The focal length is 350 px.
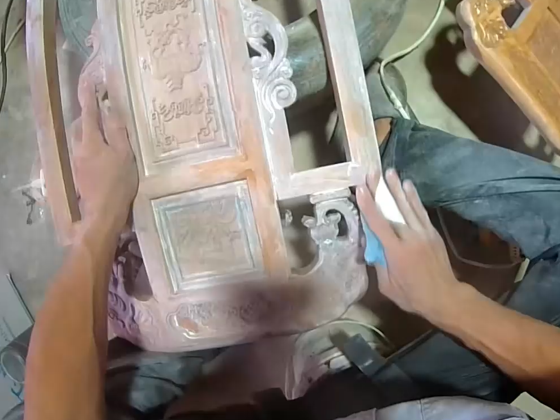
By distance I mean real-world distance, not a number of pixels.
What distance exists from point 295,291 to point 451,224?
380 mm

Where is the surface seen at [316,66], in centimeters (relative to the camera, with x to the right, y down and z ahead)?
(4.2, -17.3, 39.2)

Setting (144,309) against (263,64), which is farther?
(144,309)

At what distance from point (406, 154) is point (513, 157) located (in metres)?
0.15

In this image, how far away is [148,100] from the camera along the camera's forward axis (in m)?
0.37

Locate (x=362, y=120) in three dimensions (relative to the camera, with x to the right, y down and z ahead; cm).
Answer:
(9.3, -10.1, 37.7)

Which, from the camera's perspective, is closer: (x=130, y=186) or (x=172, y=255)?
(x=130, y=186)

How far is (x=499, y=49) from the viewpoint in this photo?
40.9cm

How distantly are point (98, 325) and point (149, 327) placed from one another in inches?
6.00

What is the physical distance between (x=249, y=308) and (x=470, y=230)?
1.468ft

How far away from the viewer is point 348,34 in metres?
0.36

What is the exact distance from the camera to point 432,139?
44.5 cm

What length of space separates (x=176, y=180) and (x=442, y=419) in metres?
0.36

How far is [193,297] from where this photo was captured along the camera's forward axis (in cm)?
40.6

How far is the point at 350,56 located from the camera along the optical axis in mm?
364

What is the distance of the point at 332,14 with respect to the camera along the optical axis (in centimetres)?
35.1

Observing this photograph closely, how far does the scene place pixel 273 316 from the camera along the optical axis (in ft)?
1.33

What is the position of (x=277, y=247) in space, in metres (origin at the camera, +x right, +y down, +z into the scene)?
(-0.003, 0.043, 0.395)

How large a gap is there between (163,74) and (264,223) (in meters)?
0.21

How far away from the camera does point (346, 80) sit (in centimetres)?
37.0
